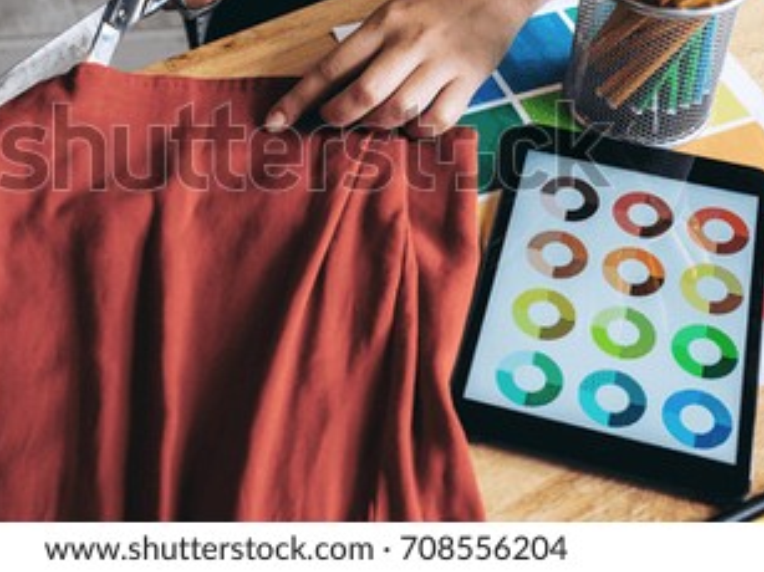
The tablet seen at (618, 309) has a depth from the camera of 80.2 cm.
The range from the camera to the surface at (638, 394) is 77.3 cm.
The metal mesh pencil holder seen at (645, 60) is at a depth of 83.9 cm.
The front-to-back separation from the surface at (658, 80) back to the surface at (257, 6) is 32.8 cm.
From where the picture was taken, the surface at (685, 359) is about 78.3 cm away.
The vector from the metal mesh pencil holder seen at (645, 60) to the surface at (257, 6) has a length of 39.6 cm.
